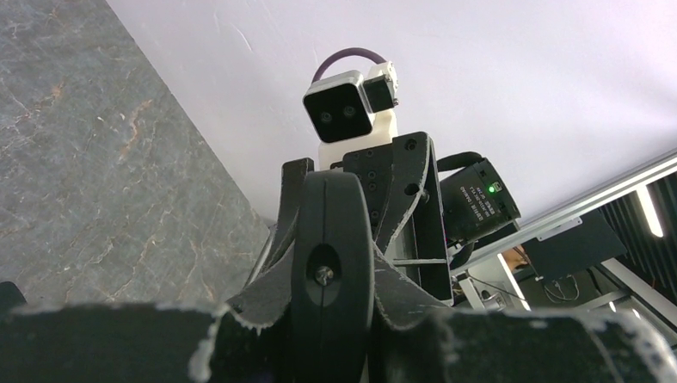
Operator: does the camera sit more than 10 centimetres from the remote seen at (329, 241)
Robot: no
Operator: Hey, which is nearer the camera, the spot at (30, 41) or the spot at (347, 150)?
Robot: the spot at (347, 150)
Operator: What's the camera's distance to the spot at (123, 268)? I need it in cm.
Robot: 41.3 centimetres
